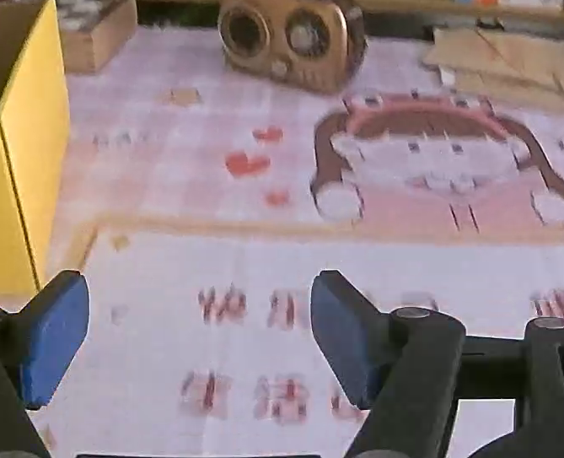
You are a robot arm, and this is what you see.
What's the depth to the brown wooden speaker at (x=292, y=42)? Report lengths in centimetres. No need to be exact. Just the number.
54
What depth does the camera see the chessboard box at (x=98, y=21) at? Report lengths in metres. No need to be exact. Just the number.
0.59
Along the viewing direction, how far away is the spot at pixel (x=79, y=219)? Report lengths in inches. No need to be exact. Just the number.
16
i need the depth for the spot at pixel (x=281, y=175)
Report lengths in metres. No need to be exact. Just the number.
0.46
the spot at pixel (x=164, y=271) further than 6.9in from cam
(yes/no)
yes
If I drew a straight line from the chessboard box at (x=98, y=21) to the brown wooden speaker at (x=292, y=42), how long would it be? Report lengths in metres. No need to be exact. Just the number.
0.20
